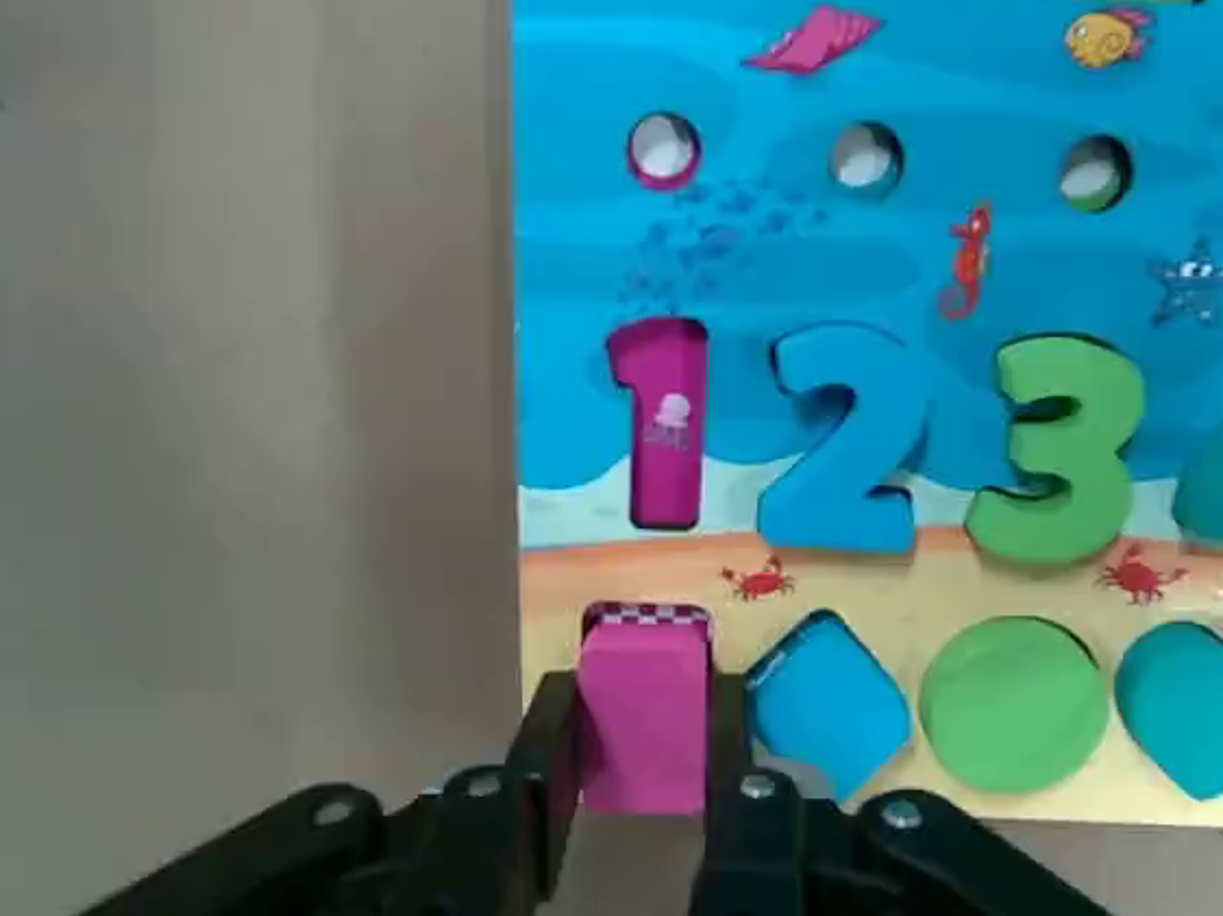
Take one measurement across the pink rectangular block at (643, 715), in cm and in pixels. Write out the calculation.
Physical size ≈ 3.4 cm
Opposite edges: (643, 625), (643, 812)
Size in the image = 812 - 625 = 187 px
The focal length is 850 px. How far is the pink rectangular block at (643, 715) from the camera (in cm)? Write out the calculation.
Depth = focal length · physical size / size in the image = 850 · 3.4 / 187 = 15.5 cm
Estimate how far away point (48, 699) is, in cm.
17.5
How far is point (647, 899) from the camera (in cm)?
18.6
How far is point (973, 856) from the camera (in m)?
0.093
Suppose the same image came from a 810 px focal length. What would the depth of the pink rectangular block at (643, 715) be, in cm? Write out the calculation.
Depth = focal length · physical size / size in the image = 810 · 3.4 / 187 = 14.7 cm
